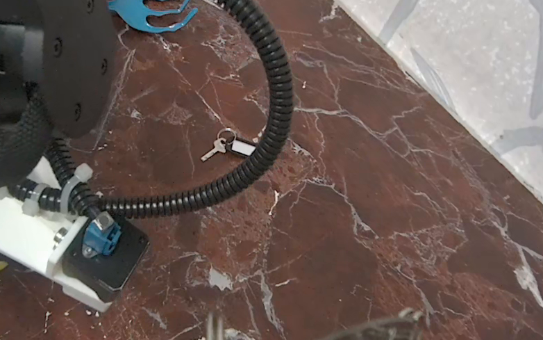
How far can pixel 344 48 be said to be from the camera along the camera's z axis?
2.018 feet

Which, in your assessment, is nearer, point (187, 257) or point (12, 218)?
point (12, 218)

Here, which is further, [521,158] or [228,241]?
[521,158]

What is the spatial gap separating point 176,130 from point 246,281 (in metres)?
0.154

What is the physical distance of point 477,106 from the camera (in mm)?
614

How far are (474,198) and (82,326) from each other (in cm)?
40.1

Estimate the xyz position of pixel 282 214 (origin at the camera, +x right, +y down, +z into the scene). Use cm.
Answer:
(0.7, 3.6, 42.7)

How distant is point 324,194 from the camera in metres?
0.457

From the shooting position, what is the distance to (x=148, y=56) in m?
0.494

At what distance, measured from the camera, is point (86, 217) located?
8.76 inches

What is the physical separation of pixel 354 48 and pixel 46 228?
49.1 centimetres

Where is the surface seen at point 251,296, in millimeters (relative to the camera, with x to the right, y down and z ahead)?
(-19, 91, 371)

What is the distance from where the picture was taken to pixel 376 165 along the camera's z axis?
50.2 centimetres

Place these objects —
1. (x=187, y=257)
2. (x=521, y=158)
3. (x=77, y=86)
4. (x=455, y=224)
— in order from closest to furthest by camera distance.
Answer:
1. (x=77, y=86)
2. (x=187, y=257)
3. (x=455, y=224)
4. (x=521, y=158)

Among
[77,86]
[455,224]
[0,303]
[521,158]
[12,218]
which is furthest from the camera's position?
[521,158]

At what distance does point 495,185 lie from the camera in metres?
0.541

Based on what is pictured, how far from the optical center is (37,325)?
30.8 cm

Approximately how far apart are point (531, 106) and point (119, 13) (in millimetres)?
480

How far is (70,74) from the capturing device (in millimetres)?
162

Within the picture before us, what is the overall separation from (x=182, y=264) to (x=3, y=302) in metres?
0.128

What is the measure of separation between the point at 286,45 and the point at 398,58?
6.90 inches

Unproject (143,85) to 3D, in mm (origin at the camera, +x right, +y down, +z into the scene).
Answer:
(-135, -82, 467)
